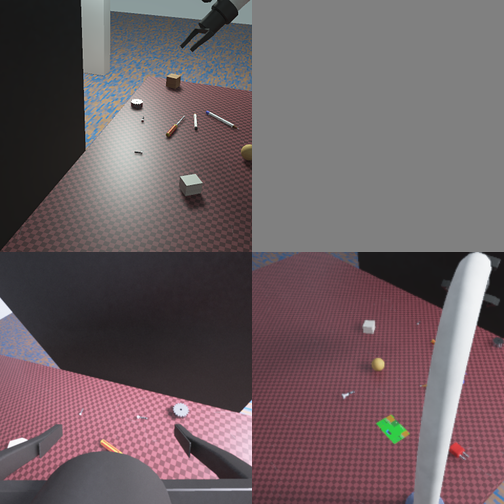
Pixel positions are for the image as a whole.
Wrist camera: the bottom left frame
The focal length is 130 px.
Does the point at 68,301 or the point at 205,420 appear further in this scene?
the point at 68,301

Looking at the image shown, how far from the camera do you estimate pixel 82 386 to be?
0.52m

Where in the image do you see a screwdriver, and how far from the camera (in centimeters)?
(109, 446), 33.7 centimeters

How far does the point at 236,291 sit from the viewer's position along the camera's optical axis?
1.295 feet

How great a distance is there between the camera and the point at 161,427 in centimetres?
35.0

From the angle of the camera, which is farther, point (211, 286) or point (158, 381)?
point (158, 381)

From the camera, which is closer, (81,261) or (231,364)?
(81,261)

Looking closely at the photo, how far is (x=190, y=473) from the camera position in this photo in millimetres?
276

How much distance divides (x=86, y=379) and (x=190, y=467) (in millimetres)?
429

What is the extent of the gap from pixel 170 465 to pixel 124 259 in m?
0.62

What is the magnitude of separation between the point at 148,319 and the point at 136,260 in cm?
19.8

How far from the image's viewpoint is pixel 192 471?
27.7 cm

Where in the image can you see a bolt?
(141, 417)

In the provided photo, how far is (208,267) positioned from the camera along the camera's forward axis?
0.38 meters

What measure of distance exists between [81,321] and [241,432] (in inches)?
32.53

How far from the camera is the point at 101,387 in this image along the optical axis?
1.603ft

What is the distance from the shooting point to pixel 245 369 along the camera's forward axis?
0.56 meters

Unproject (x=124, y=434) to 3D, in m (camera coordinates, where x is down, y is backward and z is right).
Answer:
(0.152, -0.361, -0.005)

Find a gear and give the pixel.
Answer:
[180, 410]

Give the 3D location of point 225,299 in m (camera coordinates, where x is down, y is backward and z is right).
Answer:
(-0.248, -0.419, 0.311)
